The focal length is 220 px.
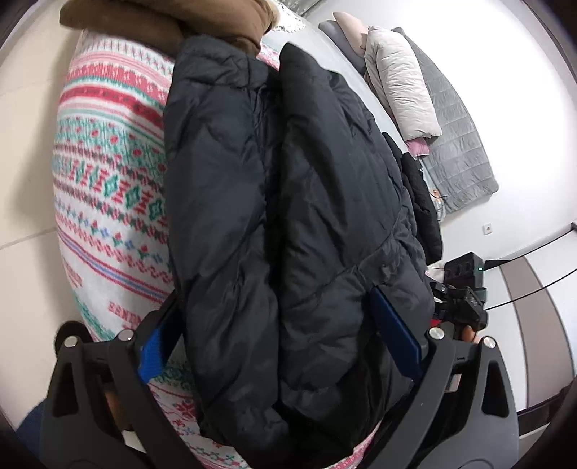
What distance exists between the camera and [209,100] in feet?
0.324

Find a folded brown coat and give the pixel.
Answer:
(162,25)

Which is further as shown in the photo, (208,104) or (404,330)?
(208,104)

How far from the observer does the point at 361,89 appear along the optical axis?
3.214ft

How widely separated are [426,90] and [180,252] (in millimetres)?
1992

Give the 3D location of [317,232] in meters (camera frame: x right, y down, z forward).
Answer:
(0.017, 0.003, 0.098)

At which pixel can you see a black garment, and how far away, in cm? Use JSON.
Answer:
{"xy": [422, 202], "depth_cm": 48.8}

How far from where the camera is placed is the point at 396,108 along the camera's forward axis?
4.029 ft

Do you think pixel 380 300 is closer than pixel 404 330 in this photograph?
No

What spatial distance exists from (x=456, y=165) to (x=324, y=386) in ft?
6.895

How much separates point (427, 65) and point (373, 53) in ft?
2.675

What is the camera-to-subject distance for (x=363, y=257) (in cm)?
10.5

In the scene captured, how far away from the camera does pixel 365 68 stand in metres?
1.269

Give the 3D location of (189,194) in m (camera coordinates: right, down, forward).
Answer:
(-0.037, -0.013, 0.085)

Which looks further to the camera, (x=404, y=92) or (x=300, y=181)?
(x=404, y=92)

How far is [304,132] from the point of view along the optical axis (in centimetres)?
10.1

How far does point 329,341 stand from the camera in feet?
0.293

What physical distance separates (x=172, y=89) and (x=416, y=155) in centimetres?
174.1

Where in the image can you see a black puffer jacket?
[280, 202]

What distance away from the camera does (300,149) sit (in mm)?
102
